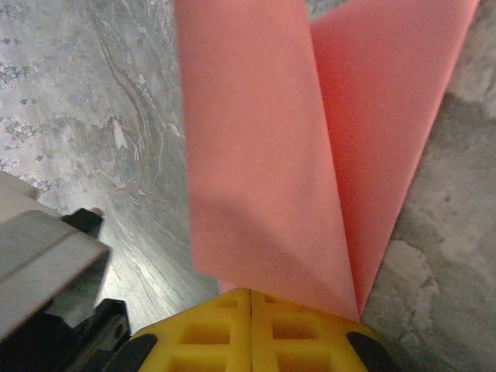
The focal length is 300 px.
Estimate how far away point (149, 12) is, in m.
0.111
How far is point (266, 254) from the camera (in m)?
0.077
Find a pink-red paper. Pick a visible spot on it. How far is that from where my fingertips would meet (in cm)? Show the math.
Where the fingertips would meet: pixel (252, 300), depth ≈ 9.3 cm
Pink-red paper: pixel (267, 229), depth ≈ 7.4 cm
Ahead = object depth - fingertip depth = 7.4 - 9.3 = -1.9 cm
Right of the fingertips ≈ 0.4 cm
Down from the fingertips ≈ -2.5 cm
Distance = sqrt(ahead^2 + right^2 + down^2) = sqrt((-1.9)^2 + 0.4^2 + (-2.5)^2) = 3.2 cm
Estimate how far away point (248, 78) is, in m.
0.067
